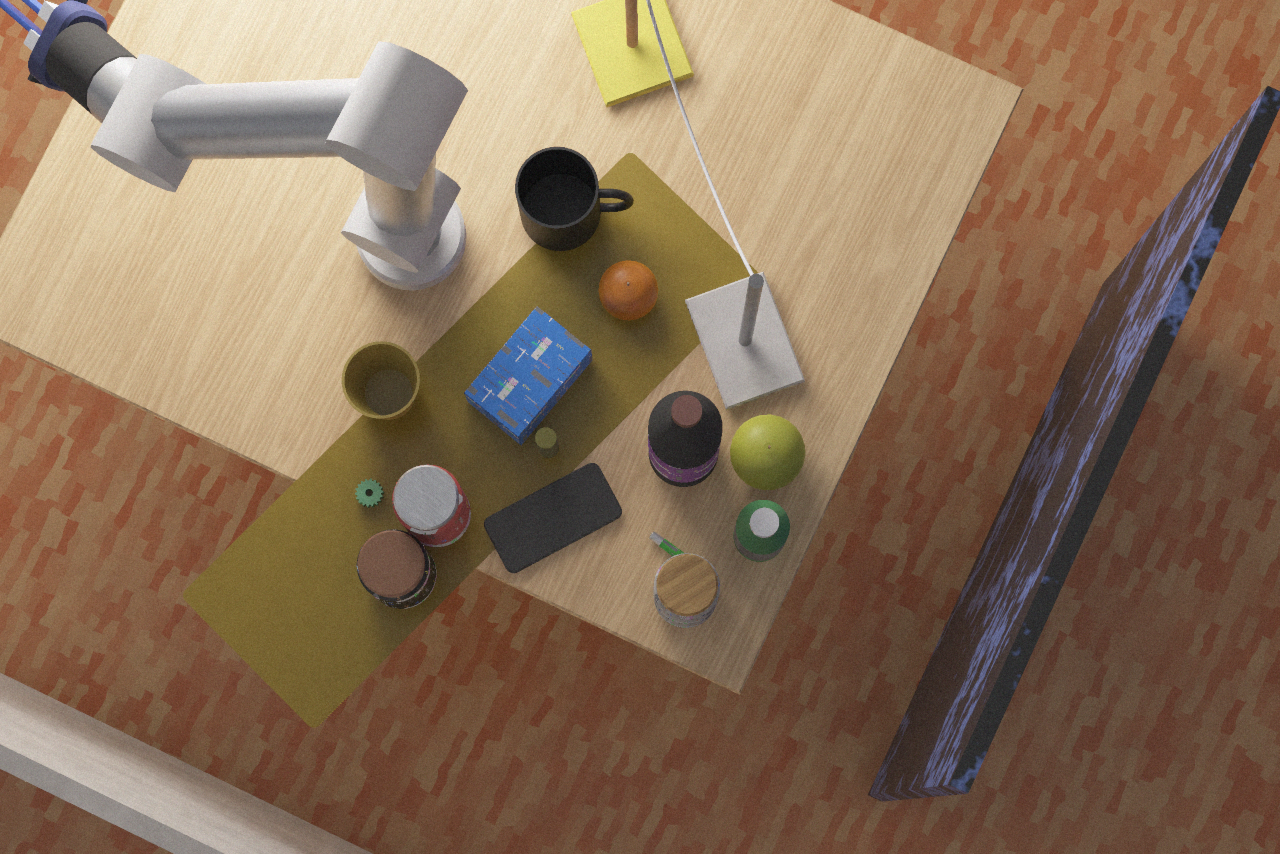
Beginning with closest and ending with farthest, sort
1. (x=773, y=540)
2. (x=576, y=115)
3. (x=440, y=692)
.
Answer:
1. (x=773, y=540)
2. (x=576, y=115)
3. (x=440, y=692)

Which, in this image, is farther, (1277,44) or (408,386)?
(1277,44)

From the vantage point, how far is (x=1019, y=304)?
3614 millimetres

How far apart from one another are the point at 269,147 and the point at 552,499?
61.7cm

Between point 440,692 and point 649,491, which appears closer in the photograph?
point 649,491

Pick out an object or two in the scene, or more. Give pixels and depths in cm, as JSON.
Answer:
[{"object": "cup", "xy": [381, 380], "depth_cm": 291.2}, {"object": "cylinder", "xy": [547, 442], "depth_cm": 283.1}]

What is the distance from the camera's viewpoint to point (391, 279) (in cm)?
289.9

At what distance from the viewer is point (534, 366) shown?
2853 mm

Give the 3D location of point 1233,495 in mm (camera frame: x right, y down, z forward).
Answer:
(793, 92, 3575)

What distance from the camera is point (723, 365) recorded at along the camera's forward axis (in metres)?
2.903

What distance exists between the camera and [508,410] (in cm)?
284.6

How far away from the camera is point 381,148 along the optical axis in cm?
231.3

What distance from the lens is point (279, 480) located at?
358.4 cm

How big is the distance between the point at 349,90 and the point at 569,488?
2.187ft

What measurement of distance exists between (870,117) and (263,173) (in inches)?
26.52

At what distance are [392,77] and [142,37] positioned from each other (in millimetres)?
747

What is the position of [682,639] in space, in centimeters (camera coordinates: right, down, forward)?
(4.6, 22.8, 287.5)

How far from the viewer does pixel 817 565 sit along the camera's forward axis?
3.564m
